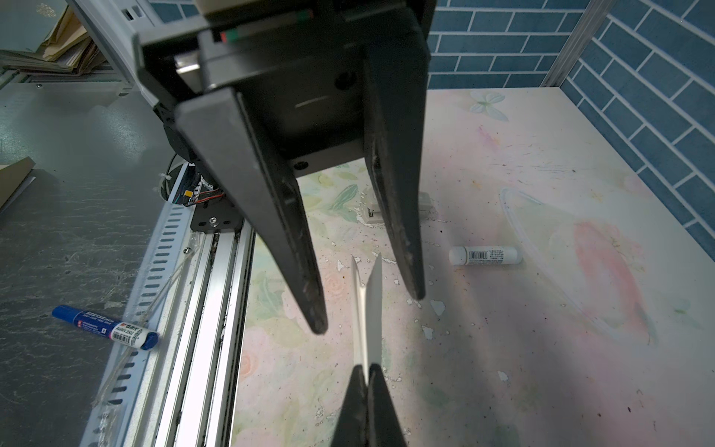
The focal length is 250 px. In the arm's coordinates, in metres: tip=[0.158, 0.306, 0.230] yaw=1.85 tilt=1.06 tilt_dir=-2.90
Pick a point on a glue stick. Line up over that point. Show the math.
Glue stick: at (485, 255)
Spot straight below the gripper: (348, 402)
Gap right in the image ~ 0.186 m
Gap up in the image ~ 0.162 m
Image right, in the arm's axes = (cos(yaw), sin(yaw)) = (cos(1.85), sin(1.85)) = (-0.276, 0.961)
Image up, in the arm's axes = (-sin(yaw), cos(yaw)) = (-0.961, -0.276)
Move = gap right * image right + gap up * image up = 0.186 * (-0.276, 0.961) + 0.162 * (-0.961, -0.276) = (-0.207, 0.134) m
Goal = tip + move = (0.158, 0.306) + (-0.207, 0.134) = (-0.049, 0.440) m
Length of the move = sqrt((-0.207)**2 + 0.134**2) = 0.247 m
Lined up before moving (within 0.02 m)? 0.247 >= 0.02, so no
